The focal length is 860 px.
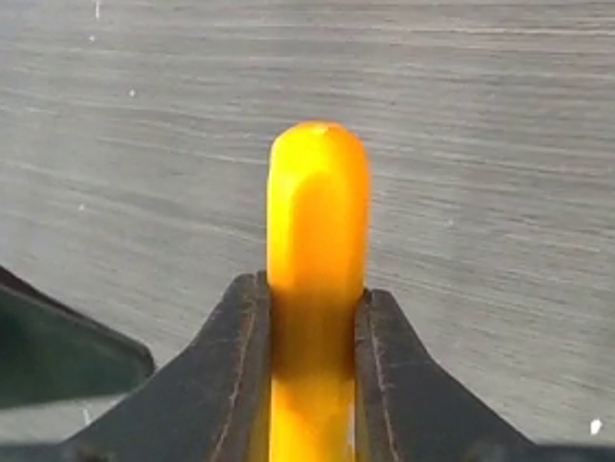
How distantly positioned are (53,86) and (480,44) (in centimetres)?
28.7

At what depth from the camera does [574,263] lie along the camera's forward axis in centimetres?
31.2

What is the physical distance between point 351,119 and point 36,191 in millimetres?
232

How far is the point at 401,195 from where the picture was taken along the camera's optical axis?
36.1 cm

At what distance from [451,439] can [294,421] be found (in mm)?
71

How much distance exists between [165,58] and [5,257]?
17.1 centimetres

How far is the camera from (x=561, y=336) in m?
0.312

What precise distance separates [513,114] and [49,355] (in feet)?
0.630

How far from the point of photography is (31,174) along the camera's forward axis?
0.527 meters

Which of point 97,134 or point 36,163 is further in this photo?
point 36,163

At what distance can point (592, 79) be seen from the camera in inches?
12.37

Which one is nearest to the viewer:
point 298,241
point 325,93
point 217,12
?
point 298,241

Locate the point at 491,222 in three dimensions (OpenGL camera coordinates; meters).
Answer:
(0.072, 0.004, -0.334)

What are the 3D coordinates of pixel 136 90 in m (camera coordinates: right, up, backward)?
(-0.094, 0.078, -0.473)

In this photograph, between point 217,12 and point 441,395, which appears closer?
point 441,395

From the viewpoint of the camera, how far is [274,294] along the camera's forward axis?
0.137 meters

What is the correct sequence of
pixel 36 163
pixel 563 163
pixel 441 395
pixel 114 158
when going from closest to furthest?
1. pixel 441 395
2. pixel 563 163
3. pixel 114 158
4. pixel 36 163

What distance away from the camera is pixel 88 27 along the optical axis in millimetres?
507

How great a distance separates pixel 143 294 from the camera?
0.454 meters

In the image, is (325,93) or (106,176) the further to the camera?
(106,176)

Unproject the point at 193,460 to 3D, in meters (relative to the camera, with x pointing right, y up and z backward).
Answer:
(-0.010, -0.019, -0.074)

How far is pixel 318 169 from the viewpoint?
12.4 centimetres

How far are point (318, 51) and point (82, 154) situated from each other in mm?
174
